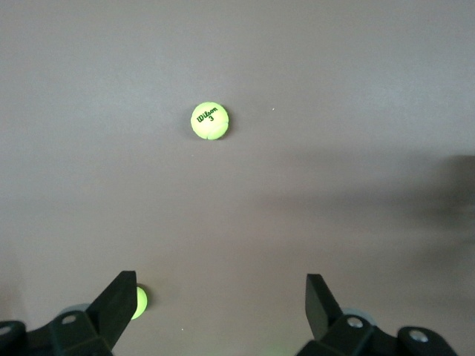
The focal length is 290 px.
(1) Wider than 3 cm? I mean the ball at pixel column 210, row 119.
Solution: yes
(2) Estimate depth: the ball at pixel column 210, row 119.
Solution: The depth is 508 mm.
